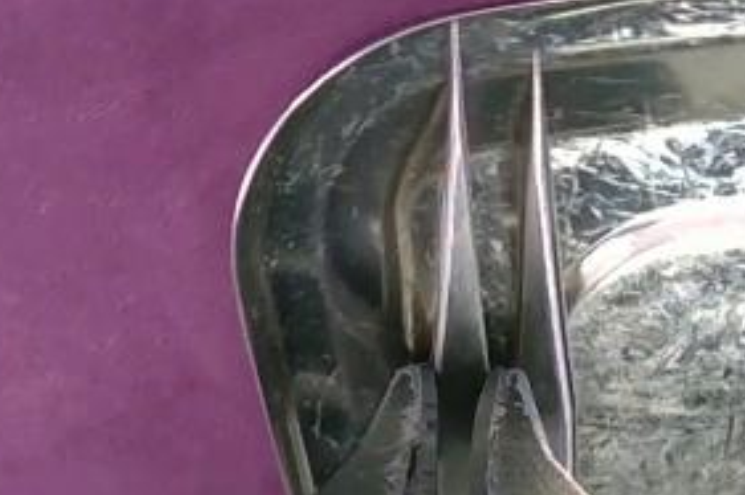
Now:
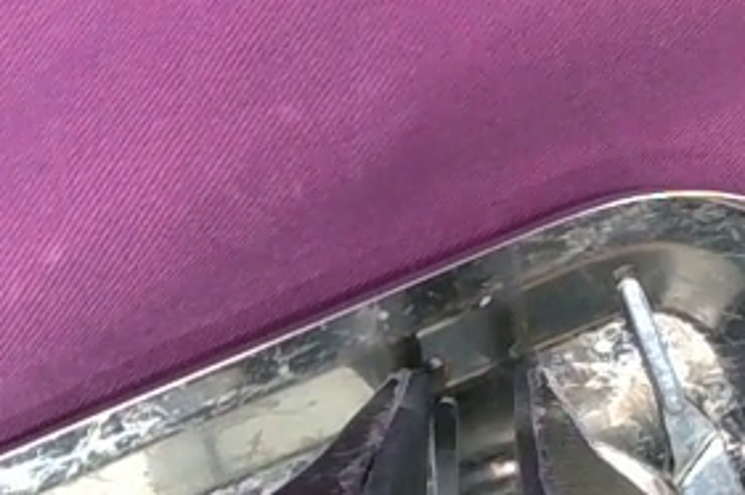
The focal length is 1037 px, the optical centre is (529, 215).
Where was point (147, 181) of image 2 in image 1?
out of view
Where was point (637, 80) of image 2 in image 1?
out of view
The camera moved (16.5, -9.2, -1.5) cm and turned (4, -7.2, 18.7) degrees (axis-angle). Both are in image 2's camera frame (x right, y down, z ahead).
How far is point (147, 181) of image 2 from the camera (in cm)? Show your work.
Same point in image 1: out of view, so can't triangulate
Depth by eye ≈ 13.3 cm
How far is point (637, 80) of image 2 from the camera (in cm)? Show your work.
Same point in image 1: out of view, so can't triangulate
Depth by eye ≈ 13.8 cm
